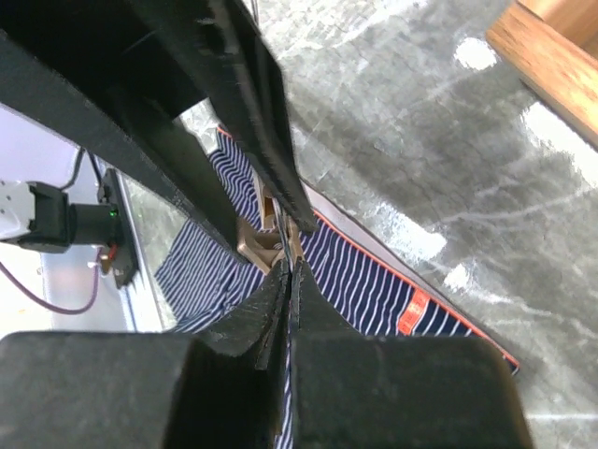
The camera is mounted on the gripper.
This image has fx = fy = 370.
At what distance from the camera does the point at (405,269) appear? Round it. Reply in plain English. The camera sees the point at (405,269) at a depth of 23 centimetres.
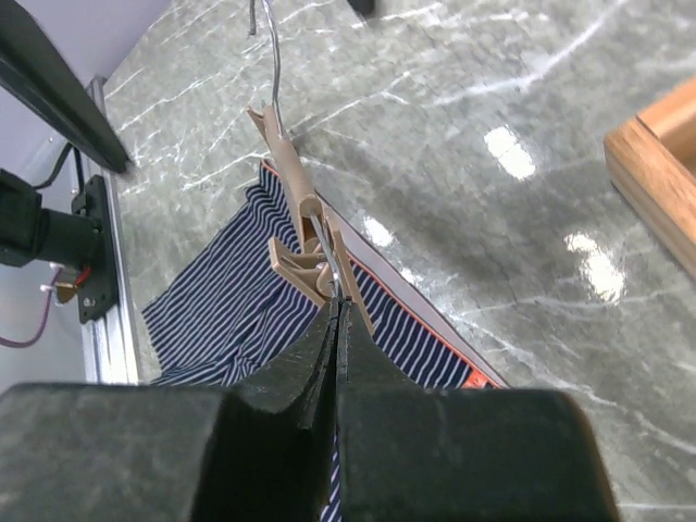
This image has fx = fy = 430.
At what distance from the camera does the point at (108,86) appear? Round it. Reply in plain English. The camera sees the point at (108,86) at a depth of 64 centimetres.
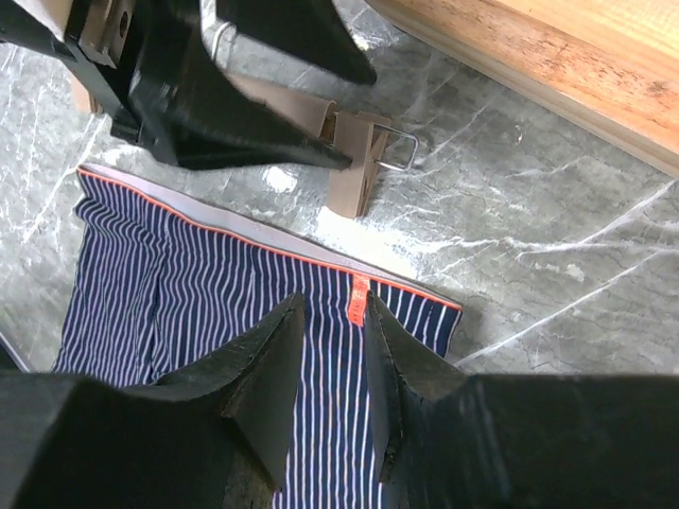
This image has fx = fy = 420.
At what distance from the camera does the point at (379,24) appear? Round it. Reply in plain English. The camera sees the point at (379,24) at a depth of 22 centimetres.
